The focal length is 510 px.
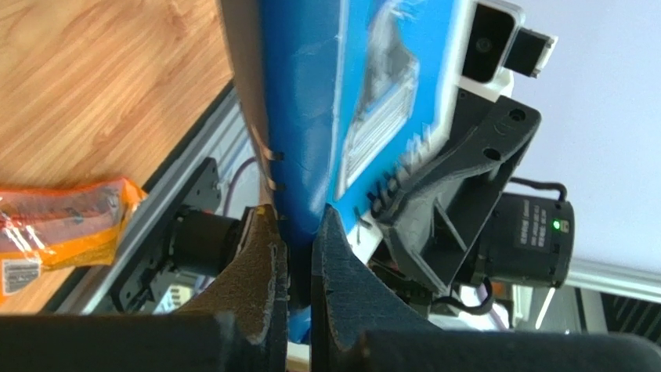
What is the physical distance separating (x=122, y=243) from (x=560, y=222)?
1.128ft

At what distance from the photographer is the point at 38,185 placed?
0.325 metres

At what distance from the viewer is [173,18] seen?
1.478ft

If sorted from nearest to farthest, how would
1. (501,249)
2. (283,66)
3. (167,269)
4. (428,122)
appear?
(283,66) < (428,122) < (501,249) < (167,269)

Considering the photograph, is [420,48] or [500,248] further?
[500,248]

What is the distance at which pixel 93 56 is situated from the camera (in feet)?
1.160

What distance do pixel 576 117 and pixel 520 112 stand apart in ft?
1.558

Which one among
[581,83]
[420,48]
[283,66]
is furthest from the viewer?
[581,83]

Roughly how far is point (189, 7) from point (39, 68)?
202 mm

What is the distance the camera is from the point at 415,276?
213 millimetres

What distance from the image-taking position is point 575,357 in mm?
34

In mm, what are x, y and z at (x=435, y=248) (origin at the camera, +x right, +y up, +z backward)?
(47, -28, -232)

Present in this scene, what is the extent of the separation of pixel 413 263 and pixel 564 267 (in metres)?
0.143

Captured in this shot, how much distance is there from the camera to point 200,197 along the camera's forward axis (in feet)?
1.789

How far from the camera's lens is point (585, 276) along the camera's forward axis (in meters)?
0.800

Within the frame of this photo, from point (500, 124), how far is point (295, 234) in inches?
6.24

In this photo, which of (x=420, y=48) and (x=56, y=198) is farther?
(x=56, y=198)

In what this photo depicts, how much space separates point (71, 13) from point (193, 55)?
0.183m

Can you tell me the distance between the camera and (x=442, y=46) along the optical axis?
0.559 feet

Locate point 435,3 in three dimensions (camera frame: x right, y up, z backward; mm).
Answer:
(31, 54, -150)

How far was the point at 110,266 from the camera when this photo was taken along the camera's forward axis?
1.389ft

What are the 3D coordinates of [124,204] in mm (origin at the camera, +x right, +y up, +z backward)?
(-166, -14, -402)

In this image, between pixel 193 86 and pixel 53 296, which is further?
pixel 193 86
